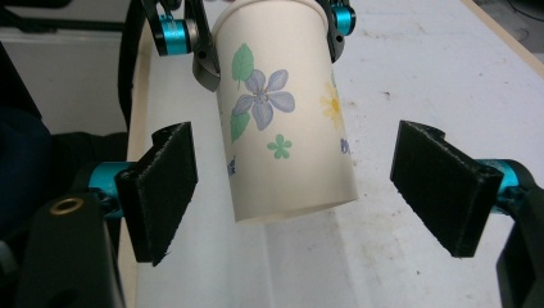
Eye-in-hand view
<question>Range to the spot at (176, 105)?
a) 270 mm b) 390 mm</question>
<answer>a</answer>
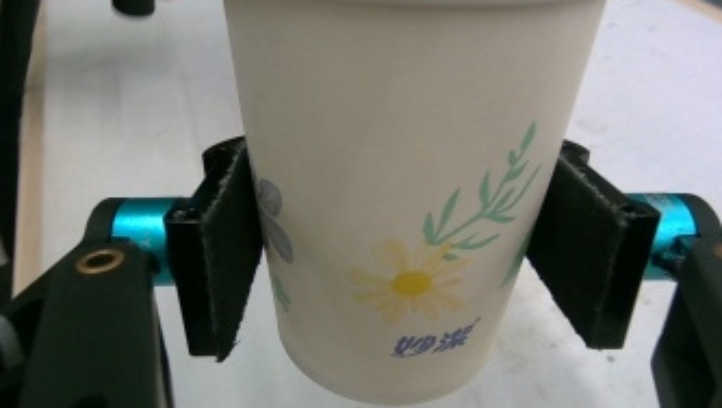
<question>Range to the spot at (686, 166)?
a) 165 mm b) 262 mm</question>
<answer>b</answer>
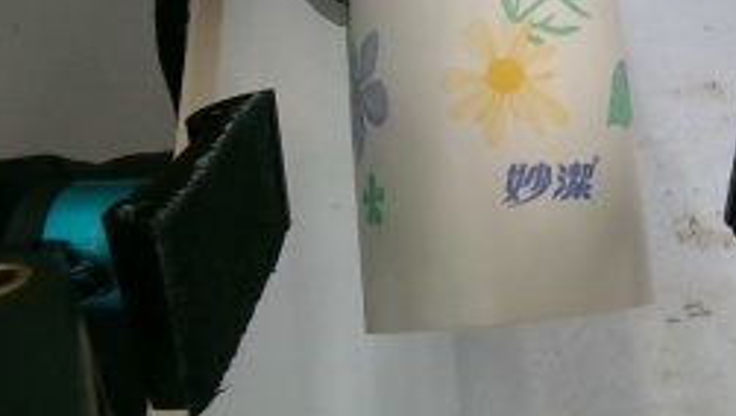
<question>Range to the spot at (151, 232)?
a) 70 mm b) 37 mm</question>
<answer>a</answer>
